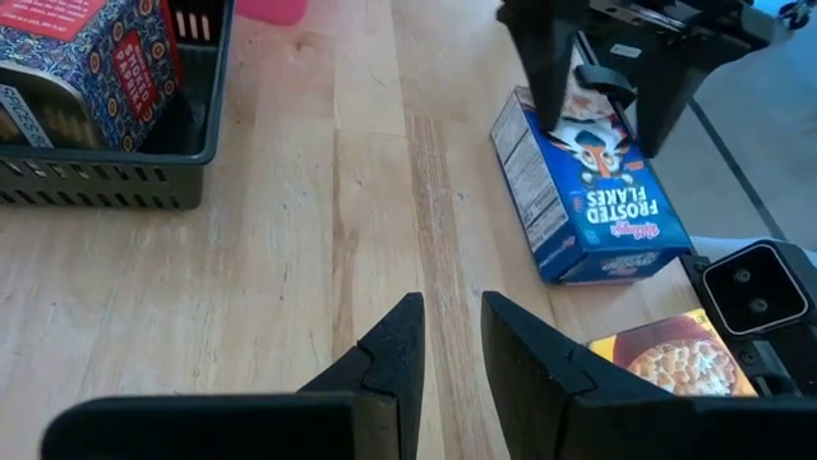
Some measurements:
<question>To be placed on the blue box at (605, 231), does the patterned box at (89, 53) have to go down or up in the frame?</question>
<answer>down</answer>
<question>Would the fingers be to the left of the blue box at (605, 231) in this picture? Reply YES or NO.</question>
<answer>YES</answer>
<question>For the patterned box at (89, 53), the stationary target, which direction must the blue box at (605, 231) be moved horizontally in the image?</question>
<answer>left</answer>
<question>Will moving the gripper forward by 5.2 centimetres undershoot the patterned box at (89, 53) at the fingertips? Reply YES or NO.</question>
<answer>YES</answer>
